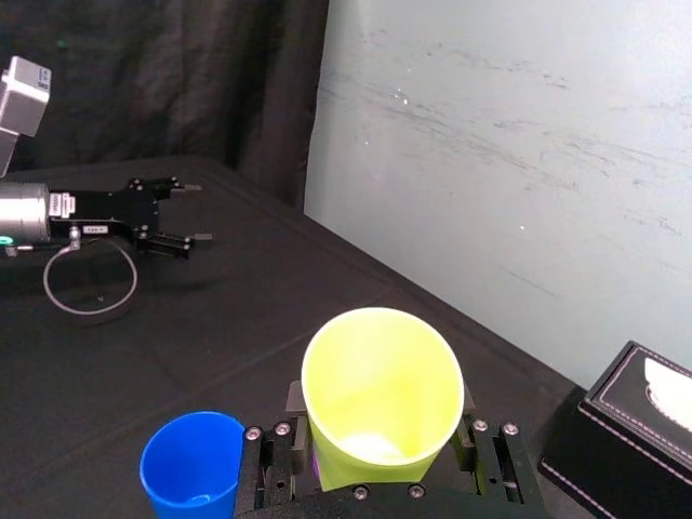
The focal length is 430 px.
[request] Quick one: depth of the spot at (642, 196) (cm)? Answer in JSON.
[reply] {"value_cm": 60.3}
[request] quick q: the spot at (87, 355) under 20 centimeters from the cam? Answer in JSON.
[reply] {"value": false}
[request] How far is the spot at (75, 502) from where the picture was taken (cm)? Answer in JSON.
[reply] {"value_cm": 29.7}
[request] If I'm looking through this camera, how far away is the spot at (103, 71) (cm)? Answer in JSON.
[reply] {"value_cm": 71.9}
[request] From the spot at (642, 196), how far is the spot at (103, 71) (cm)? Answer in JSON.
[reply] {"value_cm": 87.9}
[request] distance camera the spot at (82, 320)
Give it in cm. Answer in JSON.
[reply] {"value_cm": 44.7}
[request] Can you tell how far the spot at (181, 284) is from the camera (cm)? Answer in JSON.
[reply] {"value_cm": 52.7}
